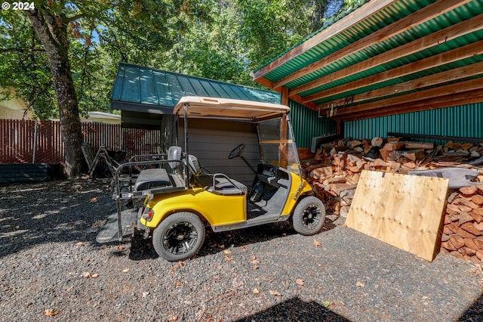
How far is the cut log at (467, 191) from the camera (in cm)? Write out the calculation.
Edge pixels: (460, 193), (477, 189)
Physical size ≈ 22.5 cm
Size in pixels = √((477 - 460)² + (193 - 189)²) = 17 px
Focal length ≈ 230 px
Distance from the camera = focal length × physical size / size in pixels = 230 × 22.5 / 17 = 304.4 cm
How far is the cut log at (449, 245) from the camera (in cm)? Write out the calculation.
Edge pixels: (441, 246), (454, 246)
Physical size ≈ 17.2 cm
Size in pixels = 454 - 441 = 13 px
Distance from the camera = focal length × physical size / size in pixels = 230 × 17.2 / 13 = 304.3 cm
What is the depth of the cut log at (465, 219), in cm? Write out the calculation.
Edge pixels: (458, 219), (474, 219)
Physical size ≈ 18.9 cm
Size in pixels = 474 - 458 = 16 px
Distance from the camera = focal length × physical size / size in pixels = 230 × 18.9 / 16 = 271.7 cm
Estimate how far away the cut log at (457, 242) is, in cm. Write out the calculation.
Edge pixels: (449, 240), (464, 240)
Physical size ≈ 18.5 cm
Size in pixels = 464 - 449 = 15 px
Distance from the camera = focal length × physical size / size in pixels = 230 × 18.5 / 15 = 283.7 cm
